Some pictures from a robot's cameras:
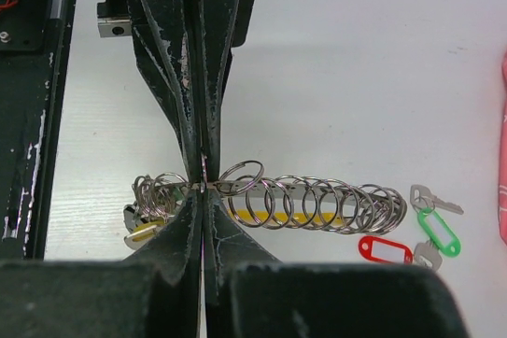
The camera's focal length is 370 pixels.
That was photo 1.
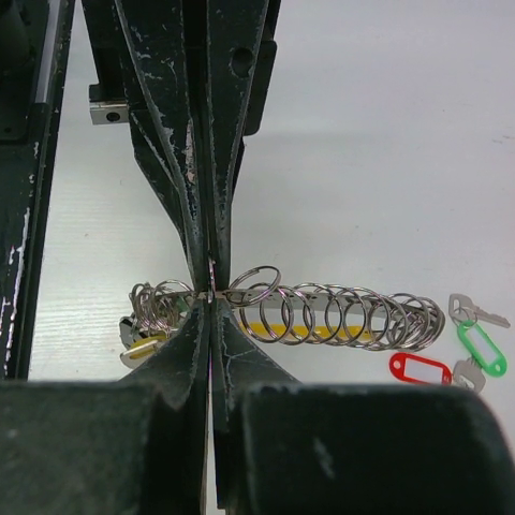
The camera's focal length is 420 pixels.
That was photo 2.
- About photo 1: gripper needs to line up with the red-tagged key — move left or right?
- Right.
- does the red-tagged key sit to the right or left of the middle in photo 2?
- Right.
